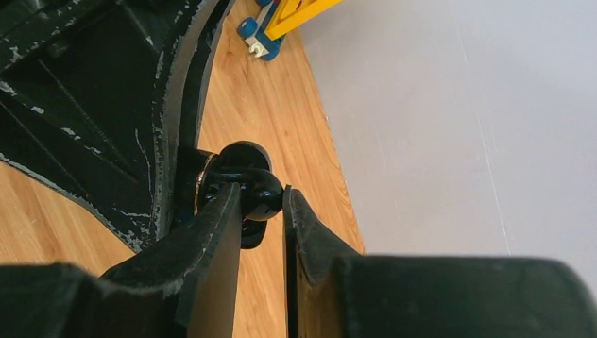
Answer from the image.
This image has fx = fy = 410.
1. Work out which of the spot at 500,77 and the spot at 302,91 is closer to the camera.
The spot at 500,77.
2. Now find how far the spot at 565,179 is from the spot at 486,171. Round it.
~9 centimetres.
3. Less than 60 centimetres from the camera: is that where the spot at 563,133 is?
Yes.
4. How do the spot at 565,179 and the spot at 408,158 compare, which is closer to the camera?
The spot at 565,179.
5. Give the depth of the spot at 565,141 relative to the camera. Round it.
~47 centimetres.
